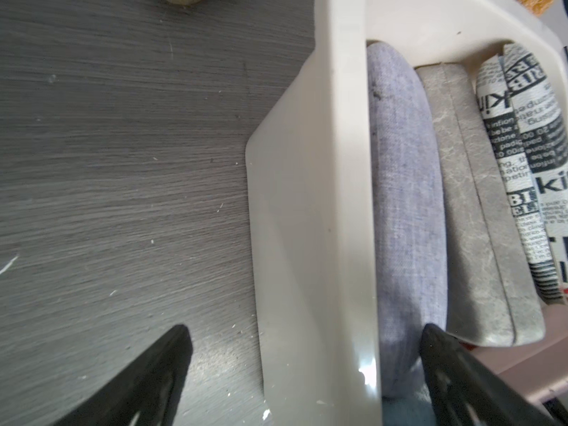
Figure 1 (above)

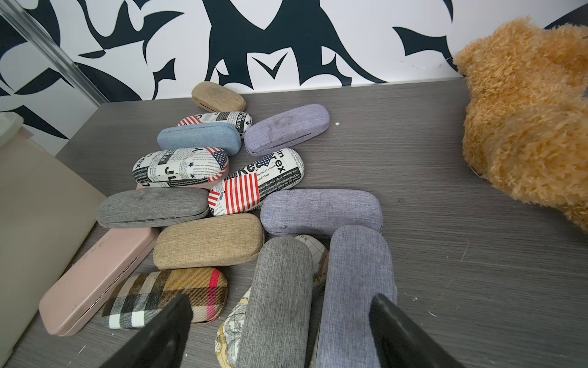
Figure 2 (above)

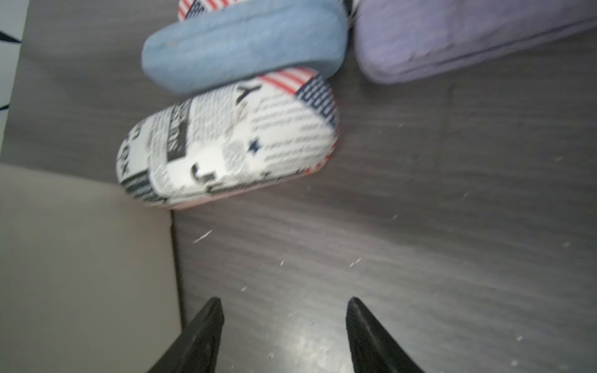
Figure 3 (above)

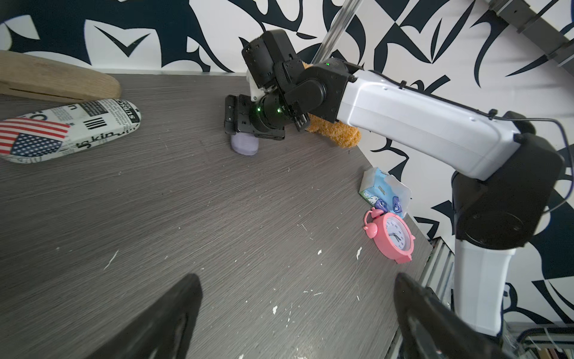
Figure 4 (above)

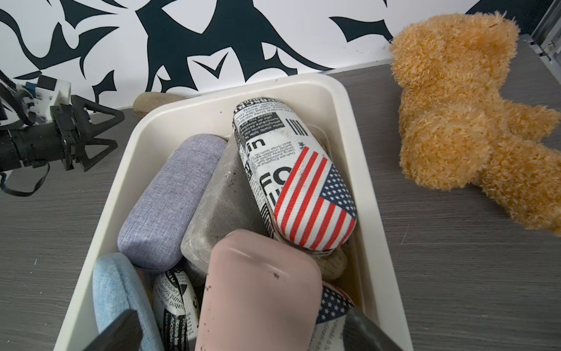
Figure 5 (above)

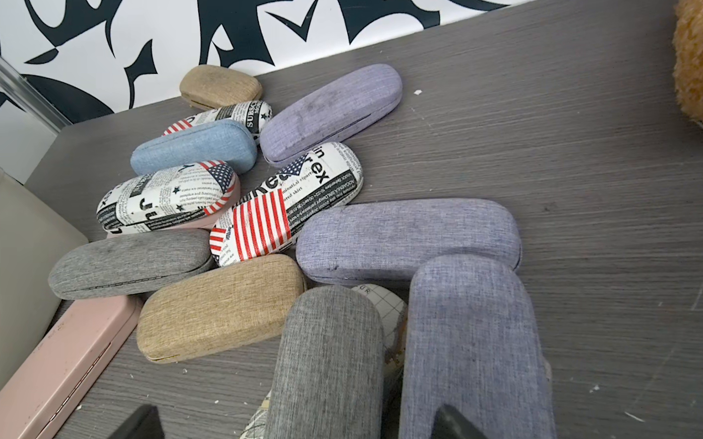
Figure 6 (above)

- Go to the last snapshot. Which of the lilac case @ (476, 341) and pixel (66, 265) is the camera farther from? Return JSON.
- {"answer": "pixel (66, 265)"}
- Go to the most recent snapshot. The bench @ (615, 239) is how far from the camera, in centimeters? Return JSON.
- {"answer_cm": 24.7}
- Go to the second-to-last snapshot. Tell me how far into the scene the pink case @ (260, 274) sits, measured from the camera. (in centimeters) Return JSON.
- {"answer_cm": 13.7}
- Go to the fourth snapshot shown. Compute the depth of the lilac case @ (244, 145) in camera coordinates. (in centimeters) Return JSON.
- {"answer_cm": 44.1}
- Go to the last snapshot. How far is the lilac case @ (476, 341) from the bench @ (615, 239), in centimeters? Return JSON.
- {"answer_cm": 14.2}
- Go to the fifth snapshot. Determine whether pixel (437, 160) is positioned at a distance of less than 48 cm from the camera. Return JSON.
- {"answer": true}
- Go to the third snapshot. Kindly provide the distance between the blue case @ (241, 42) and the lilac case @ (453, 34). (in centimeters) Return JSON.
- {"answer_cm": 12.1}
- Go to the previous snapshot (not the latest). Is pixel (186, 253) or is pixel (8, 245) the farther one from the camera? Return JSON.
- {"answer": "pixel (8, 245)"}
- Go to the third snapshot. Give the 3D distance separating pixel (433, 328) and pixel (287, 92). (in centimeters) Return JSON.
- {"answer_cm": 16.7}
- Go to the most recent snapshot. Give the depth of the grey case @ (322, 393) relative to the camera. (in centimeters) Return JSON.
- {"answer_cm": 16.4}
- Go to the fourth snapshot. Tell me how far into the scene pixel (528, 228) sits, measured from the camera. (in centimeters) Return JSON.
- {"answer_cm": 22.2}
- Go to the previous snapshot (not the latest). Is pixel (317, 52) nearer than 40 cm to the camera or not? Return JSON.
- {"answer": false}
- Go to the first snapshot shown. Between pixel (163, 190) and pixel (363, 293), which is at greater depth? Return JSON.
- {"answer": "pixel (163, 190)"}
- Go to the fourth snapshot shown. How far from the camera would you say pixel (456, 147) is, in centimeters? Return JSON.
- {"answer_cm": 22.7}
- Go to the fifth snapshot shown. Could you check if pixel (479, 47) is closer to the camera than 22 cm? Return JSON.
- {"answer": false}
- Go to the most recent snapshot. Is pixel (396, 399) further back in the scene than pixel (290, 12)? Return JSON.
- {"answer": false}
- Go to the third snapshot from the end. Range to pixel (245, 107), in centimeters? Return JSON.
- {"answer_cm": 37.6}
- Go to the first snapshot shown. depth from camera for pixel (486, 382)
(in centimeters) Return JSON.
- {"answer_cm": 6.3}
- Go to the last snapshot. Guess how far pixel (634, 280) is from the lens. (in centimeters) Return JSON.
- {"answer_cm": 23.1}
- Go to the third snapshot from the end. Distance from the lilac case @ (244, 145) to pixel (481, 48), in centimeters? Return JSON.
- {"answer_cm": 61.5}
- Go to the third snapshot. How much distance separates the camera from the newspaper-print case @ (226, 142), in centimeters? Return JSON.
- {"answer_cm": 11.9}
